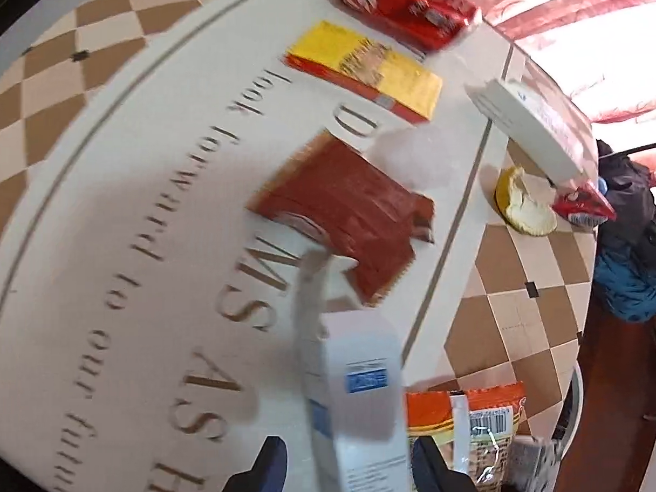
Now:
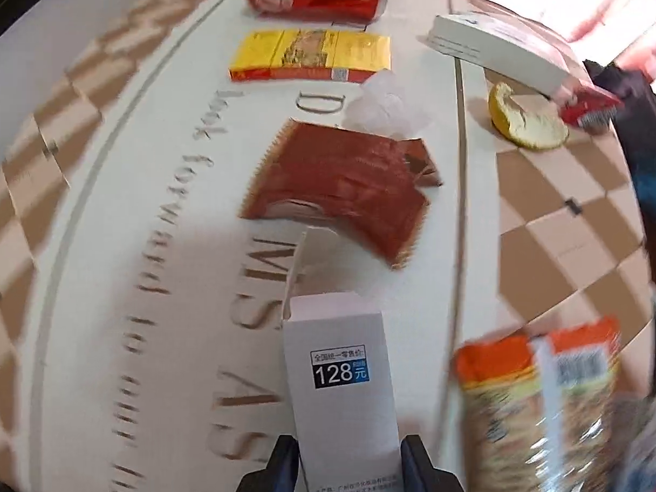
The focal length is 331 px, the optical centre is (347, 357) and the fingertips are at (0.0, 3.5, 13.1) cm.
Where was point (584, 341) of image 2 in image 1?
[495, 400]
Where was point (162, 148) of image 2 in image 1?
[194, 105]
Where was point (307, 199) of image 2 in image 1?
[317, 221]
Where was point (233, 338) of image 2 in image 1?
[214, 324]
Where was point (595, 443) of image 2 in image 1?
[489, 483]
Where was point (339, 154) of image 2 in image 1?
[358, 188]
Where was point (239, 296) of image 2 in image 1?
[228, 287]
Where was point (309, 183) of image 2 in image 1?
[323, 206]
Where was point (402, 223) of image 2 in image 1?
[386, 270]
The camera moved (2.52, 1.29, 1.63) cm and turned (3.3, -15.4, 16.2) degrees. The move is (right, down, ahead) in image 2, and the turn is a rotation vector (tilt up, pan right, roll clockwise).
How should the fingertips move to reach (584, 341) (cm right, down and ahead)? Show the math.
Same point in image 1: (495, 400)
Lens distortion: too large to triangulate
Depth by eye ≈ 11.9 cm
Right of the camera ≈ 10.5 cm
Down from the camera ≈ -0.7 cm
From the fingertips = (right, down, depth) - fingertips = (10.5, -0.7, 11.9) - (0.0, 3.5, 13.1) = (10.5, -4.2, -1.2) cm
Is that point where the fingertips would close? no
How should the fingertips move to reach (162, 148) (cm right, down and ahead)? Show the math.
Same point in image 1: (194, 105)
Lens distortion: noticeable, but triangulation still works here
With the camera's turn undone = (194, 105) rotated by (-3.3, 15.4, -16.2) degrees = (243, 190)
Parallax in x = 243 - 162 = 81 px
Pixels from centre = 243 - 347 = -104 px
Depth = (focal length · move right - pixels from centre · move ahead) / parallax = (331 · 2.52 - (-104) · 1.63) / 81 = (834.12 - (-169.52)) / 81 = 1003.64 / 81 = 12.4 cm
Right of the camera ≈ -9.5 cm
Down from the camera ≈ -10.7 cm
From the fingertips = (right, down, depth) - fingertips = (-9.5, -10.7, 12.4) - (0.0, 3.5, 13.1) = (-9.5, -14.2, -0.7) cm
Is that point where the fingertips would close? no
